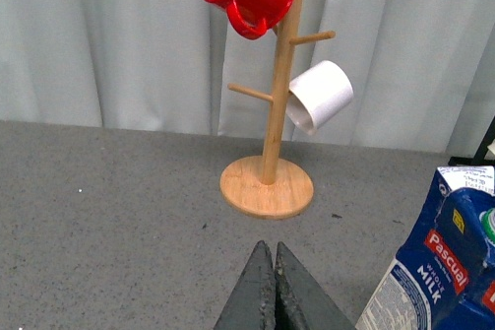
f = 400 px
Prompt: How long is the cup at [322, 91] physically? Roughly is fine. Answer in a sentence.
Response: Judging from the image, the cup at [322, 91] is about 9 cm long.

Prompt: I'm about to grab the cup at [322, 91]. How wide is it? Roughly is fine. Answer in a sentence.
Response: A gripper closing on the cup at [322, 91] needs an opening of about 6 cm.

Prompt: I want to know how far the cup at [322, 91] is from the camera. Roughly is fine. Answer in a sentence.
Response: The cup at [322, 91] sits 46 cm from the camera.

